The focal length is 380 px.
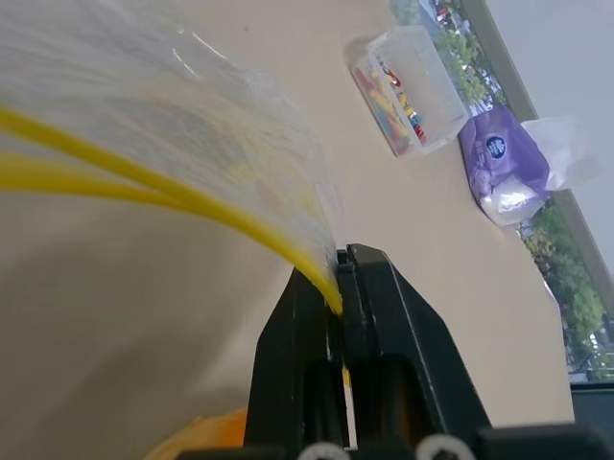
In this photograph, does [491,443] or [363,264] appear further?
[363,264]

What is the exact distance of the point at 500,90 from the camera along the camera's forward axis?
630mm

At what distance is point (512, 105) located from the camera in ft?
2.039

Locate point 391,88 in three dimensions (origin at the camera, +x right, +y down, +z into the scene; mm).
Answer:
(75, -118, 315)

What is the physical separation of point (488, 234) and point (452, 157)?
107 millimetres

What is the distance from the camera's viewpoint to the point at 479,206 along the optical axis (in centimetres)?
46.8

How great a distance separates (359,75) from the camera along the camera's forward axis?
304mm

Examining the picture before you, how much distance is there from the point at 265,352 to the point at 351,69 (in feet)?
0.938

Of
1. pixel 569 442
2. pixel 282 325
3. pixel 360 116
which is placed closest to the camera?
pixel 569 442

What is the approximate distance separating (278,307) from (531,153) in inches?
17.83

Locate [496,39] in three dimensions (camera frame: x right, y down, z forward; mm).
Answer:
(308, -300, 589)

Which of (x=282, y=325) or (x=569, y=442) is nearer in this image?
(x=569, y=442)

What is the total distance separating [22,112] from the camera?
4.15 inches

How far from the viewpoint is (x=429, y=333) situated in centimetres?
6.4

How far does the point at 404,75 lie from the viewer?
1.202ft

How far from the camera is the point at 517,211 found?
0.463 m

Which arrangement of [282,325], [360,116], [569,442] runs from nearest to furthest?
[569,442] → [282,325] → [360,116]

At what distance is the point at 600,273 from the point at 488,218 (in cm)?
40.4

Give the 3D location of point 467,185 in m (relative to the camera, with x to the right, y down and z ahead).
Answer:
(0.204, -0.054, 0.462)

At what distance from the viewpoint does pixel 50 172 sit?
10.5cm

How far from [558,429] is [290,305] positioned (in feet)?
0.145

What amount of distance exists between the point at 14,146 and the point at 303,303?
0.312ft
